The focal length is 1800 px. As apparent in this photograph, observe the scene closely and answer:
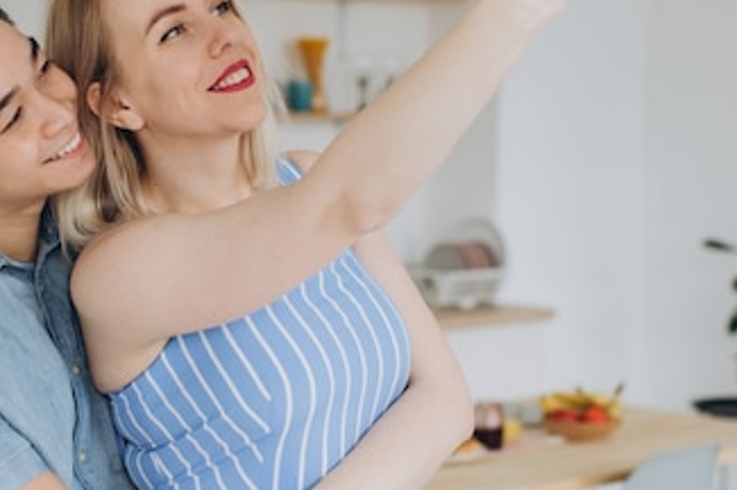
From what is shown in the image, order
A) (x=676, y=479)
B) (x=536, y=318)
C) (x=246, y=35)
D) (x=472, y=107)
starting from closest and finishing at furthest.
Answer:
(x=472, y=107)
(x=246, y=35)
(x=676, y=479)
(x=536, y=318)

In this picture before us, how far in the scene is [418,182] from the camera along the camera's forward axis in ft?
4.60

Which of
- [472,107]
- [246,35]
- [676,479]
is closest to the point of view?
[472,107]

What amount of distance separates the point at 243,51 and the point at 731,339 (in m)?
5.15

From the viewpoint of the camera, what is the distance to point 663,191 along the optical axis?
680 centimetres

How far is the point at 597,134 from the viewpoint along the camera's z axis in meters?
6.64

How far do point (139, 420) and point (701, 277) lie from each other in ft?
17.1

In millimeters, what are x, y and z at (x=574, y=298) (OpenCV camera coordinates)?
(757, 196, 6632)

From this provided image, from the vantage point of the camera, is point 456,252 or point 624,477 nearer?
point 624,477

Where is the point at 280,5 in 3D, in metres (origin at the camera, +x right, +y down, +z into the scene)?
(-0.30, -0.80, 6.03)

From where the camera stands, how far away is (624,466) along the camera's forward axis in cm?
381

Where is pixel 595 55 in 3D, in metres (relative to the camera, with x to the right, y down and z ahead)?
(0.83, -0.69, 6.61)

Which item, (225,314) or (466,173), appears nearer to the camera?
(225,314)

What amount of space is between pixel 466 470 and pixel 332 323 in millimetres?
2169

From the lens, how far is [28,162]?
5.18 feet

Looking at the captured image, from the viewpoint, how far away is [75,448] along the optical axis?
1.66 m

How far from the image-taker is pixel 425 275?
596cm

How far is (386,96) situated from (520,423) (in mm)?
2932

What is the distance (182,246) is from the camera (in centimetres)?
155

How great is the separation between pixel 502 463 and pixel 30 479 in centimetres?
241

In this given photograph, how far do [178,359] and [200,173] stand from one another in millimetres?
199

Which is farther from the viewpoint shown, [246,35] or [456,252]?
[456,252]

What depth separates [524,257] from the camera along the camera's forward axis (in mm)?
6388
